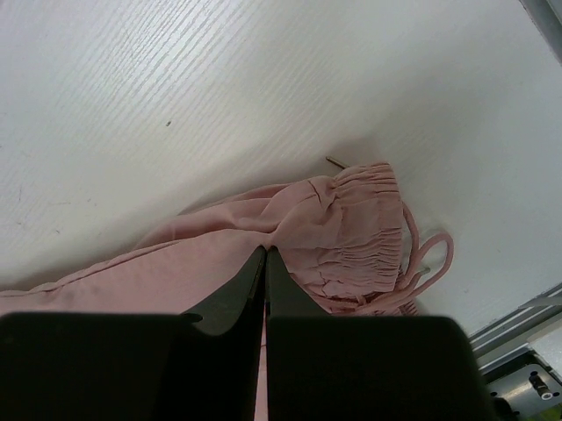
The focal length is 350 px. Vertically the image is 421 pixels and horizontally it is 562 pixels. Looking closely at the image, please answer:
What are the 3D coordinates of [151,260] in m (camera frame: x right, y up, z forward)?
(-0.092, -0.032, 0.244)

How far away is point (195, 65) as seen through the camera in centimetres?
20.6

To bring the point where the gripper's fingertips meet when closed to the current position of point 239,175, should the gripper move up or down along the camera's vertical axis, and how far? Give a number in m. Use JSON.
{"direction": "up", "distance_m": 0.044}

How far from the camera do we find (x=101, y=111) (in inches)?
8.61

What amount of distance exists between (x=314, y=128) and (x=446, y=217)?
117mm

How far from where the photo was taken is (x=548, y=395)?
0.32 meters

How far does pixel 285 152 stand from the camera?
228 millimetres

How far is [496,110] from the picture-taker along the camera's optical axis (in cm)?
21.4

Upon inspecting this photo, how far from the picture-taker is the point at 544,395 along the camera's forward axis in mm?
324

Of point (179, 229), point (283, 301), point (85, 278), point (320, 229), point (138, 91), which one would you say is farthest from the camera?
point (85, 278)

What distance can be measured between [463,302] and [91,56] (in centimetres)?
32.4

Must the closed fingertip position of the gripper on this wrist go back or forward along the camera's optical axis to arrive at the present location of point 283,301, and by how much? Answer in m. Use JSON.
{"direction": "back", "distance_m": 0.062}

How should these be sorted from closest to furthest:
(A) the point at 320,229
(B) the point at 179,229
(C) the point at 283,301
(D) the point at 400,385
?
(D) the point at 400,385 < (C) the point at 283,301 < (A) the point at 320,229 < (B) the point at 179,229

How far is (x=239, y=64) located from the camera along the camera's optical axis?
0.20 meters

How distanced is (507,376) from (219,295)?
0.34m

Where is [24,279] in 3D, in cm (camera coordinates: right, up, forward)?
(-21.1, -5.2, 27.9)

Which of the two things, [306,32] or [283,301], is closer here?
[283,301]

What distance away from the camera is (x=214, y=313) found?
7.9cm

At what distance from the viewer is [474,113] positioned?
215 millimetres

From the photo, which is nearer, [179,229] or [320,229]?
[320,229]

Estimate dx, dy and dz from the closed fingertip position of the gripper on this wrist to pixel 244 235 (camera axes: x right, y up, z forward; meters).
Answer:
(-0.016, 0.005, 0.059)

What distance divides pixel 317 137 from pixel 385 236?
77mm

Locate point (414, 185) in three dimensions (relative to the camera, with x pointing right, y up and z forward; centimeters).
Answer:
(9.2, 2.1, 23.7)

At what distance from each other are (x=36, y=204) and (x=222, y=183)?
0.457 ft

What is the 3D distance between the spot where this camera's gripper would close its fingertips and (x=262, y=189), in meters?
0.09

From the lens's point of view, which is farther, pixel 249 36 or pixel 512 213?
pixel 512 213

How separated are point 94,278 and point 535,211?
1.082 ft
